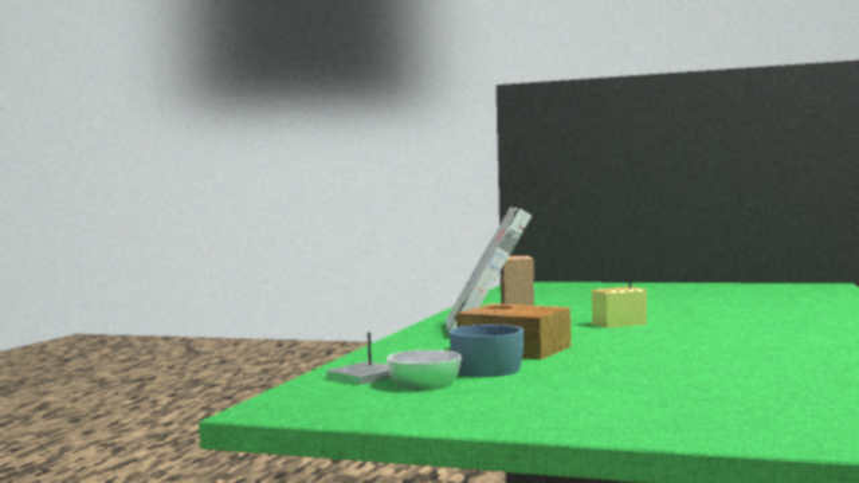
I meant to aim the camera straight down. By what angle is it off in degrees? 87
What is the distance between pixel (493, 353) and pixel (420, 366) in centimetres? 11.1
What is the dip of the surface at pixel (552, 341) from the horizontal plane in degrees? 90
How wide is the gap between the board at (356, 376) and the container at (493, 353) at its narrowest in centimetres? 6.7
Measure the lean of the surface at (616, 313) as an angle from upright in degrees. 0
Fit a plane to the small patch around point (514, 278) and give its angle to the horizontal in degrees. 90
